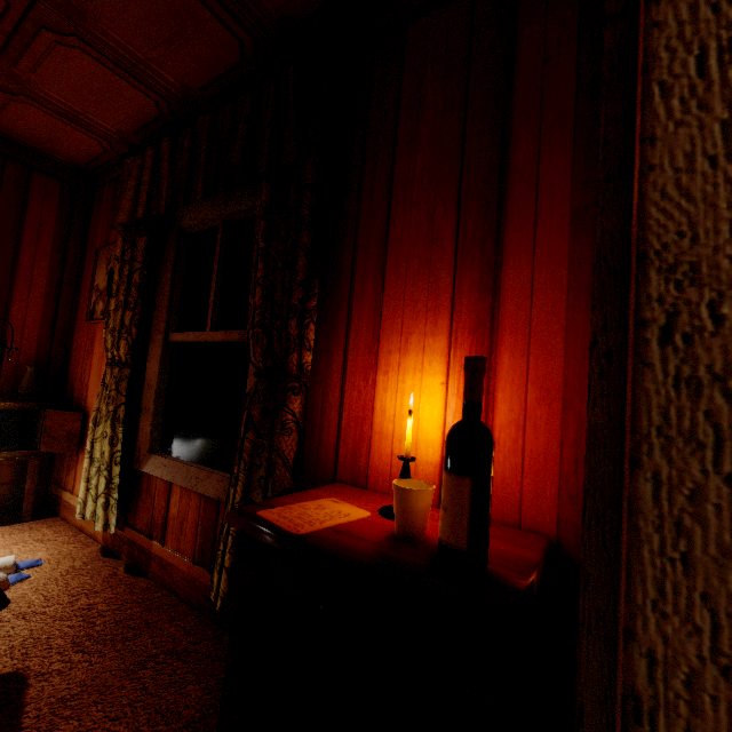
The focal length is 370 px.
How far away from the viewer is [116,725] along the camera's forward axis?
1240 mm

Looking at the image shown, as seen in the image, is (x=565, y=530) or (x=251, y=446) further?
(x=251, y=446)

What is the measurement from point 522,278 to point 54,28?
2665 mm

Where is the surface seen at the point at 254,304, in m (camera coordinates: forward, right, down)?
(1.65, -0.50, -0.28)

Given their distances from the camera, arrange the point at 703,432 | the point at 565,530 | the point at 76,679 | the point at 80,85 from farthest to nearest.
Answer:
the point at 80,85, the point at 76,679, the point at 565,530, the point at 703,432

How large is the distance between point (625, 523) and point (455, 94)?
5.10 ft

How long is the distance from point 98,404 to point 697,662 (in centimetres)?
293

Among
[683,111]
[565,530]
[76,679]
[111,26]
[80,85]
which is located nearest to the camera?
[683,111]

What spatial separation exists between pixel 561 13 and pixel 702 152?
1.23m

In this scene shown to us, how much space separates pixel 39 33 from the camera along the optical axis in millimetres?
1930

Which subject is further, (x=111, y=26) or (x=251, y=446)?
(x=111, y=26)

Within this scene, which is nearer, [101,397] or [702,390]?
[702,390]

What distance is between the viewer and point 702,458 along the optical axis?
414mm

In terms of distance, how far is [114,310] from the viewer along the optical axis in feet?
8.01

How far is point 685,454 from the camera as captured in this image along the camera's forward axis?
42 cm

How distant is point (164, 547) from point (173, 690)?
2.79 feet

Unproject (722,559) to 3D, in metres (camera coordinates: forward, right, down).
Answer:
(0.40, 0.39, 0.21)

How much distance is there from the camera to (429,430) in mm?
1312

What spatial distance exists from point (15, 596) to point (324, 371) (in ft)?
6.59

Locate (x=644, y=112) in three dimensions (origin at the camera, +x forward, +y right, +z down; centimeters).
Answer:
(48, 37, -33)

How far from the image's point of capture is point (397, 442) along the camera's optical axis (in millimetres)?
1376

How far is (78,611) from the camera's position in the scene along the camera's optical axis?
5.93 ft

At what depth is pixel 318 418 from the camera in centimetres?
160
